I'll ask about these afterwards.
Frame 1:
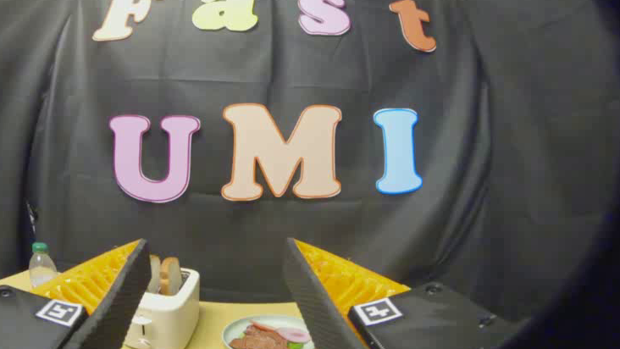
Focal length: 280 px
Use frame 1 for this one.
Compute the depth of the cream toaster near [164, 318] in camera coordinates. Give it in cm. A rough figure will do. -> Maybe 35cm.
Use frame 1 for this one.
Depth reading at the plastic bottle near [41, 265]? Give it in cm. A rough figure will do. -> I'd say 30cm.
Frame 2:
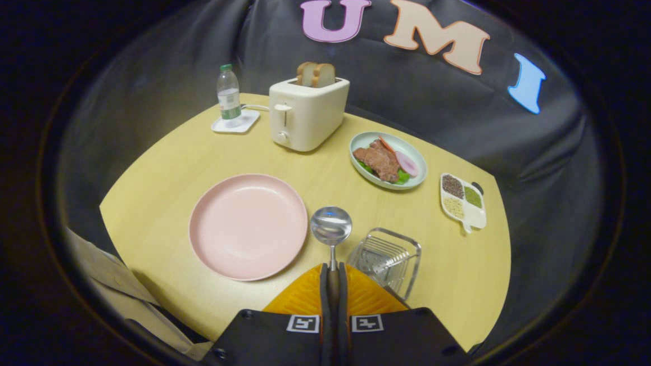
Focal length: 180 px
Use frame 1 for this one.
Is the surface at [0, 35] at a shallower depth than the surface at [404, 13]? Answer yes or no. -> Yes
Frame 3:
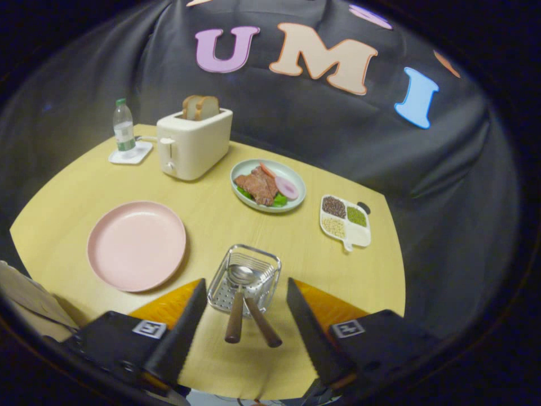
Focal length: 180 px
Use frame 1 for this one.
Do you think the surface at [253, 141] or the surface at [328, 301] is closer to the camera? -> The surface at [328, 301] is in front.
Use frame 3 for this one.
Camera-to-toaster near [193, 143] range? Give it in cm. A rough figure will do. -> Estimated at 36cm.
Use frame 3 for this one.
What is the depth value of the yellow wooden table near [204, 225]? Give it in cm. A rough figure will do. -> The yellow wooden table near [204, 225] sits about 36cm away.
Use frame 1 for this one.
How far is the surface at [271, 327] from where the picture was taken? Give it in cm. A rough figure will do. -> Depth: 55cm.
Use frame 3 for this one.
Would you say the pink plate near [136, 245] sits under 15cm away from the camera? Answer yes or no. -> No
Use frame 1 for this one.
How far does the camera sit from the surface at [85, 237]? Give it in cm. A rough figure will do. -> The surface at [85, 237] sits about 63cm away.
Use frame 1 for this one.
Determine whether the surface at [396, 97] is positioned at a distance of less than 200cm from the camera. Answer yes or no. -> Yes
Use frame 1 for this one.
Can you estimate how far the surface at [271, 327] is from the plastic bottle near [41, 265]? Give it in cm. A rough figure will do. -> Roughly 51cm in a straight line.
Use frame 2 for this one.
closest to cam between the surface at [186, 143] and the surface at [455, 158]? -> The surface at [186, 143], it seems.
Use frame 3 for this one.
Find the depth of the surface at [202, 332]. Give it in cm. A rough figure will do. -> 21cm or so.
